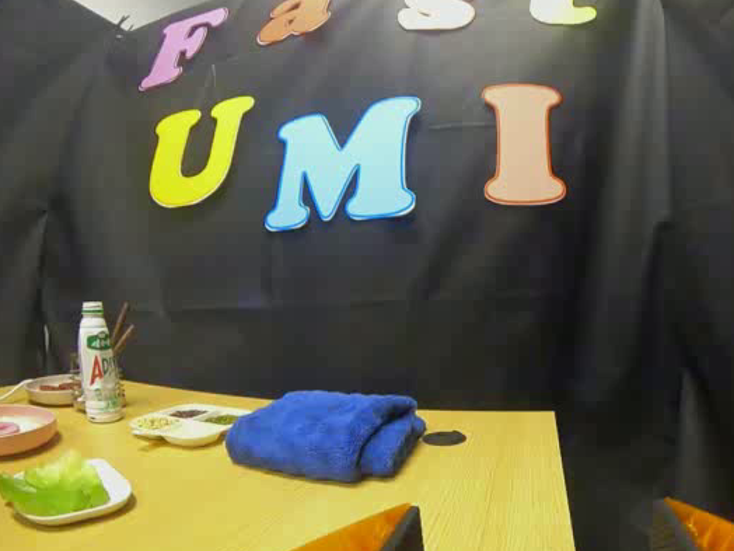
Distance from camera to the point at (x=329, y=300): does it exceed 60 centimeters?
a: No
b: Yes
b: Yes
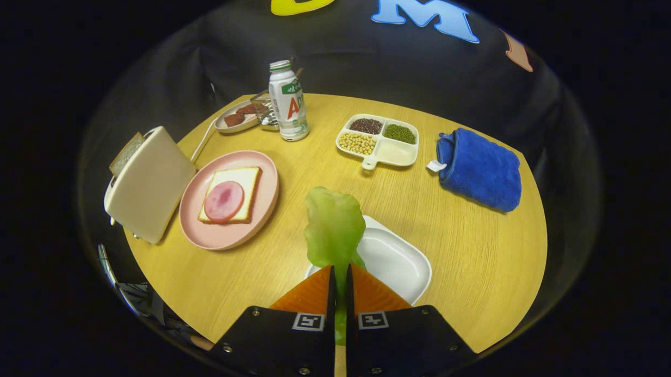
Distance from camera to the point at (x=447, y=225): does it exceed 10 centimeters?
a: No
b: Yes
b: Yes
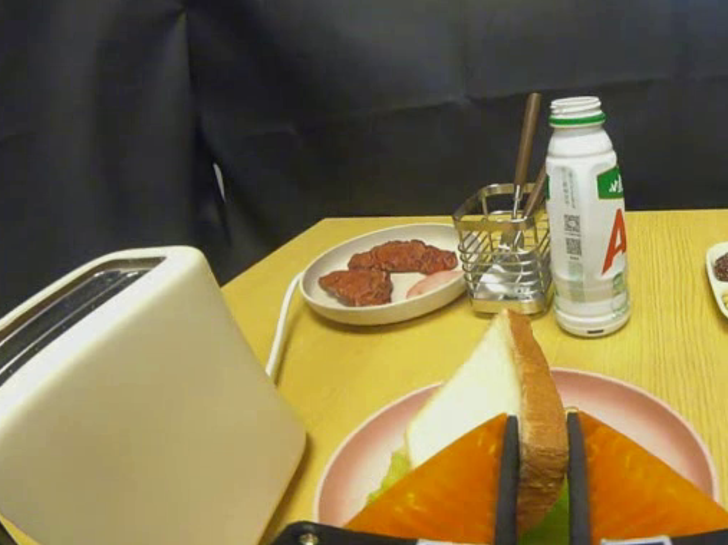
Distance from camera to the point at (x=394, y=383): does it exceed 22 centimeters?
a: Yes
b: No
a: Yes
